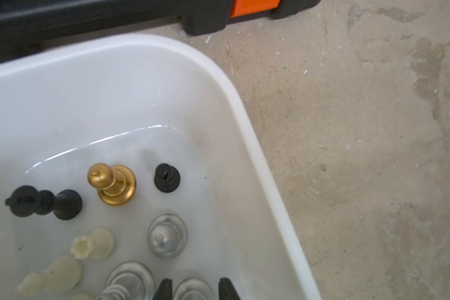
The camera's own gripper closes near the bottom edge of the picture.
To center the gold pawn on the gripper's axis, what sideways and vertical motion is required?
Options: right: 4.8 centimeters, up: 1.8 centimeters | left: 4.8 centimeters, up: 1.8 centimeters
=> left: 4.8 centimeters, up: 1.8 centimeters
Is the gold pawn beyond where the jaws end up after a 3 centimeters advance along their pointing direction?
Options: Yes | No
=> Yes
